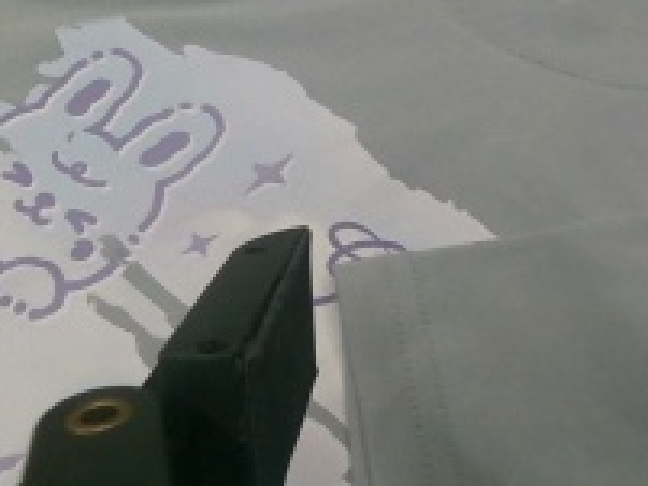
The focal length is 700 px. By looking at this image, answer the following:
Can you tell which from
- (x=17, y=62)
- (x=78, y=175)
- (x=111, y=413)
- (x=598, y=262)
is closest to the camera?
(x=111, y=413)

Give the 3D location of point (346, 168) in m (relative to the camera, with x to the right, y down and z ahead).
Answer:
(0.006, -0.019, 0.182)

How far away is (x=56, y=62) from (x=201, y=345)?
159mm

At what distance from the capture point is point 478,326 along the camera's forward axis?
0.523 ft

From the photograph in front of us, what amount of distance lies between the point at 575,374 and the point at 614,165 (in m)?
0.058

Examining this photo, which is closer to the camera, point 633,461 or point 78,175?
point 633,461

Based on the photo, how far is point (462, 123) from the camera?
18.4 cm

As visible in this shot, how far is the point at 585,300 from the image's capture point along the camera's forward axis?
160mm

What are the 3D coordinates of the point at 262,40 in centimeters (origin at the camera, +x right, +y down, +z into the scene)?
(-1.7, -5.9, 20.6)

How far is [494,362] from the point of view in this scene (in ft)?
0.510

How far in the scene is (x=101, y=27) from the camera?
0.213m

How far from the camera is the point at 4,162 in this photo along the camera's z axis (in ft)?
0.632

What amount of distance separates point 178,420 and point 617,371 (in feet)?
0.370

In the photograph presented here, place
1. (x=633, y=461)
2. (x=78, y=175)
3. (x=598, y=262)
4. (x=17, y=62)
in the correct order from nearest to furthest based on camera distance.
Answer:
(x=633, y=461) < (x=598, y=262) < (x=78, y=175) < (x=17, y=62)

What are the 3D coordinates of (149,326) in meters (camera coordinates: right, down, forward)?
(-0.038, 0.019, 0.166)

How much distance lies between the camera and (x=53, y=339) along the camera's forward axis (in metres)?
0.167

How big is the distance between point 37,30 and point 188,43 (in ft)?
0.146

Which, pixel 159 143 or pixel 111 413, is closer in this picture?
pixel 111 413

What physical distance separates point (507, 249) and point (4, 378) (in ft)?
0.384

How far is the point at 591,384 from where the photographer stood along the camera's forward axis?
0.495 feet

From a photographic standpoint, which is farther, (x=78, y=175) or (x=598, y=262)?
(x=78, y=175)

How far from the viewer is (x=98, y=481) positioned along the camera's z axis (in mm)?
61

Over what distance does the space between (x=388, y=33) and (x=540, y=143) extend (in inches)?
2.20
